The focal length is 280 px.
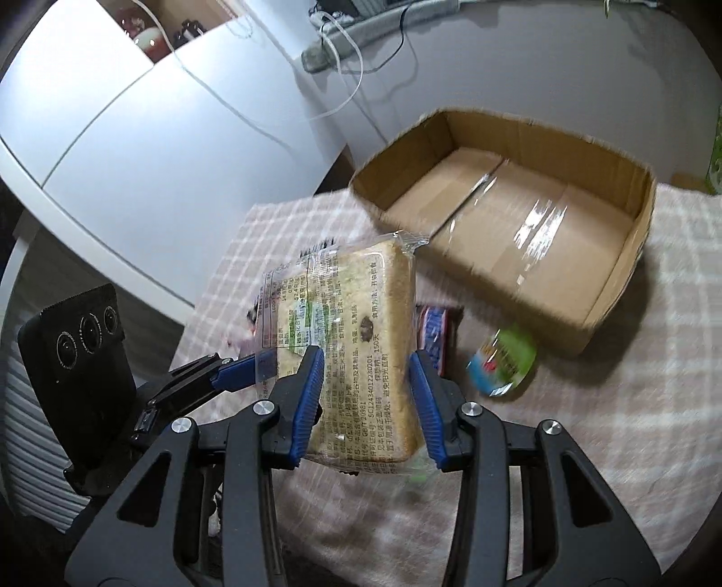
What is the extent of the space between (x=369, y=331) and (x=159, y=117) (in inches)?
21.17

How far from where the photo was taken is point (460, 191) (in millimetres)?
269

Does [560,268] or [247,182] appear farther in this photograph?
[247,182]

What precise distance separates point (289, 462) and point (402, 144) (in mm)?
307

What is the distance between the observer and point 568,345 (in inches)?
5.25

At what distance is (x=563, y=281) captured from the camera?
0.576ft

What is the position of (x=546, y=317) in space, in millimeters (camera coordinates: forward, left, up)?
(124, -98, -17)

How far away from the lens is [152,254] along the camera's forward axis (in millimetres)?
379

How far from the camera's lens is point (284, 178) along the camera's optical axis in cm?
60.4

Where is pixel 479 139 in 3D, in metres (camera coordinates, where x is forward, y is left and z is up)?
(0.271, -0.136, 0.168)

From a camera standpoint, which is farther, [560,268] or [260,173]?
[260,173]

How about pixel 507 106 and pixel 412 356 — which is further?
pixel 507 106

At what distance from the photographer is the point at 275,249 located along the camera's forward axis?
391 millimetres

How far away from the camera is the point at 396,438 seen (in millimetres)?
101

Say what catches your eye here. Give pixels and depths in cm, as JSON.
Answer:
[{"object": "green jelly cup", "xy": [503, 361], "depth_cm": 16.1}]

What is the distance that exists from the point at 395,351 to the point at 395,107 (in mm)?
678

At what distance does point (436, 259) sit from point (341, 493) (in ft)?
0.672

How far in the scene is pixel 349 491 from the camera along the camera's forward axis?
17.3 centimetres
